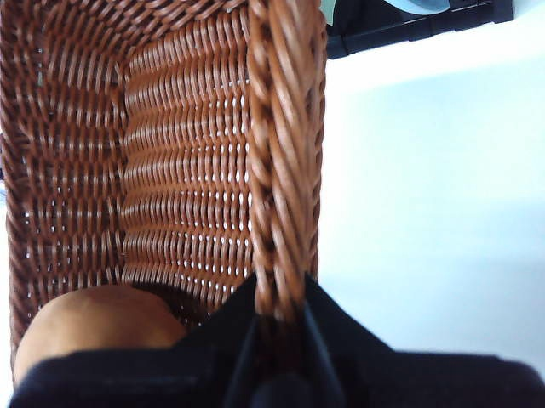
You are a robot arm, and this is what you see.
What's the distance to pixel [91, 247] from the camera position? 9.2 in.
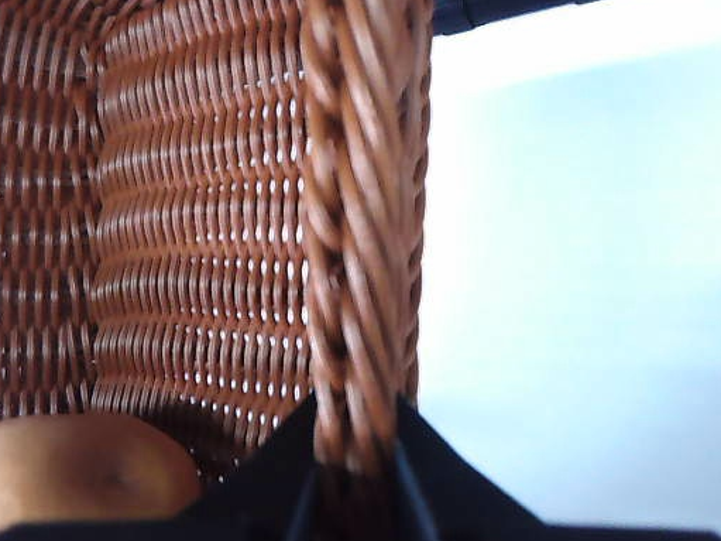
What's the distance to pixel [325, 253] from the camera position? 4.0 in.
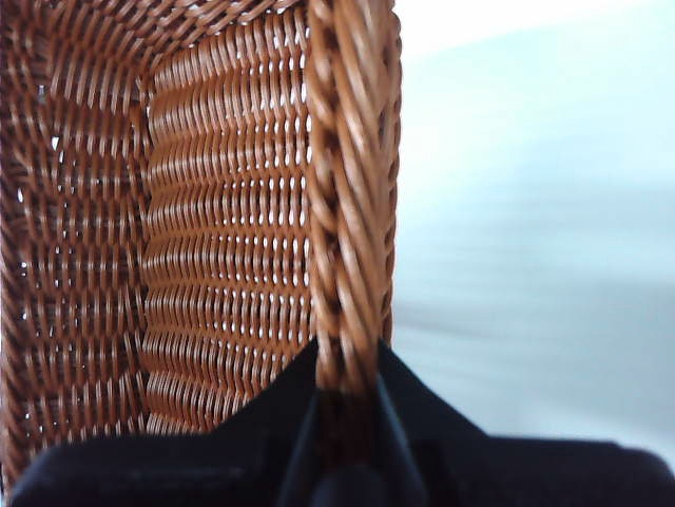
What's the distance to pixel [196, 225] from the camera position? 8.6 in.
